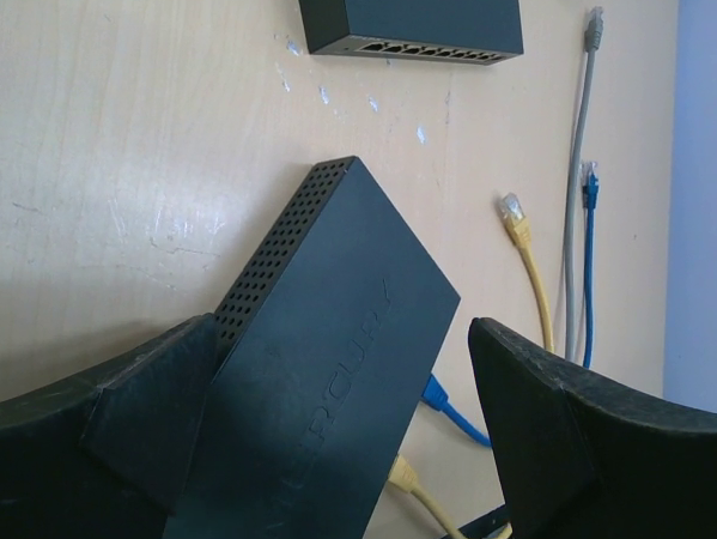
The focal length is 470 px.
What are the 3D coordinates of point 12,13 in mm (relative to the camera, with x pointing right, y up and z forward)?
(-92, 68, 125)

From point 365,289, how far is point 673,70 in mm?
753

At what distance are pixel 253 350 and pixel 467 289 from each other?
6.83 inches

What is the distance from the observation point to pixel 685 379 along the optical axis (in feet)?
2.259

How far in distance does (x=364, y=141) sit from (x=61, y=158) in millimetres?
128

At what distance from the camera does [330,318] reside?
17.2 centimetres

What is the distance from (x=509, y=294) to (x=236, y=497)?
24.0cm

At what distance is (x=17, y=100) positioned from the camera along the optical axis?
0.414 feet

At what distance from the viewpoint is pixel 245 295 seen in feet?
0.527

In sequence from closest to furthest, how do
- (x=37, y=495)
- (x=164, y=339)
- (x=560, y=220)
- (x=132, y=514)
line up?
1. (x=37, y=495)
2. (x=132, y=514)
3. (x=164, y=339)
4. (x=560, y=220)

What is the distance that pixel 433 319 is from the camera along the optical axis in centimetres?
21.9

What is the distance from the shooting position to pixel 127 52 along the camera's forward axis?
0.146m

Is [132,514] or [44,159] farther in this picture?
[44,159]

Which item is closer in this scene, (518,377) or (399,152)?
(518,377)

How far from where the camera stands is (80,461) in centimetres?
7.9

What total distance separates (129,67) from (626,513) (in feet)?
0.551

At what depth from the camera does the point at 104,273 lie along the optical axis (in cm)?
14.2

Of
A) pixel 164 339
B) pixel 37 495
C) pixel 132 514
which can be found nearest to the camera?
pixel 37 495

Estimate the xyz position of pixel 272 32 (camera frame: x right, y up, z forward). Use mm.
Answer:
(-34, 92, 184)

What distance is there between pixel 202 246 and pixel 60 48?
7.0cm

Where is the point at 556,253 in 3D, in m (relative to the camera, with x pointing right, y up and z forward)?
(0.164, 0.013, 0.386)

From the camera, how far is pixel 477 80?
11.51 inches
